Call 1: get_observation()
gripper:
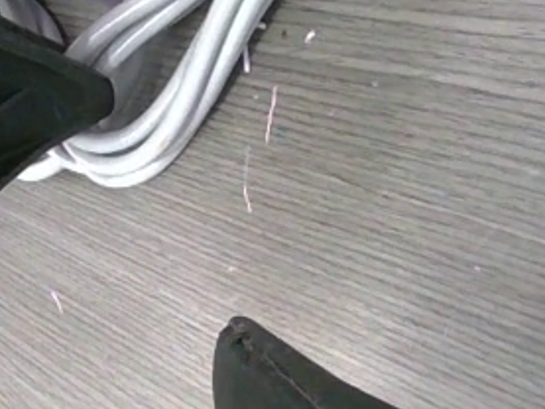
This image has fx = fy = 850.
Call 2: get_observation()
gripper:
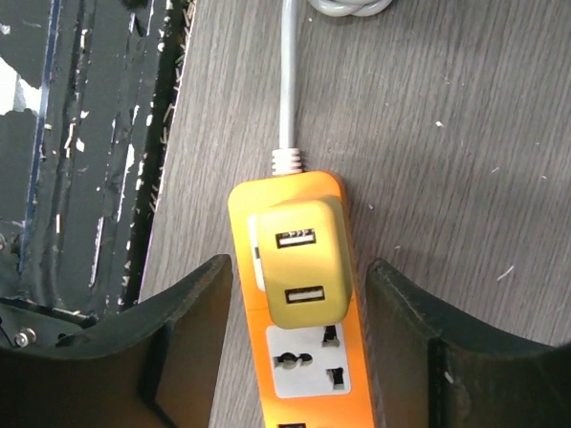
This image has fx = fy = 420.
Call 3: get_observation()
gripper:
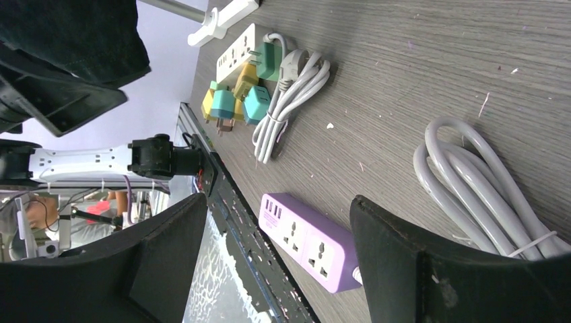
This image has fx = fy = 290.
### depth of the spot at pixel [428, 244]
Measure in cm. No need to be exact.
8 cm

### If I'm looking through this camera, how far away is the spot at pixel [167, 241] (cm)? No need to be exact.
10 cm

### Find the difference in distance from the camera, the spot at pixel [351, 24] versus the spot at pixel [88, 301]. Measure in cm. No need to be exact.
24 cm

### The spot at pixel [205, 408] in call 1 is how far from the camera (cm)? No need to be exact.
27 cm

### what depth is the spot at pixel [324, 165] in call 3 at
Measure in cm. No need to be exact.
33 cm

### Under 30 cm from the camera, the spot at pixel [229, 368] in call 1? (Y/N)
Y

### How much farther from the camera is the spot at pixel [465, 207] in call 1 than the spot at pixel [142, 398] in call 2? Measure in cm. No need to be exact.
16 cm

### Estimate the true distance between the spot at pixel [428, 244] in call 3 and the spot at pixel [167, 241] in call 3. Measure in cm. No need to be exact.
8 cm

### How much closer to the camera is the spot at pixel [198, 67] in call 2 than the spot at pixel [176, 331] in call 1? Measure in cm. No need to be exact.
7 cm

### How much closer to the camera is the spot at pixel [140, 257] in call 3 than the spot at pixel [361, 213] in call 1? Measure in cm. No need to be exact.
16 cm

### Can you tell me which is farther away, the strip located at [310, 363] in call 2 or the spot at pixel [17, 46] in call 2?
The spot at pixel [17, 46] in call 2

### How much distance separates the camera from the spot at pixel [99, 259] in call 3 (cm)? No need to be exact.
7 cm

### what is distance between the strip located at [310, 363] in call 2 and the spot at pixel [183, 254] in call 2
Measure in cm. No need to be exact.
9 cm

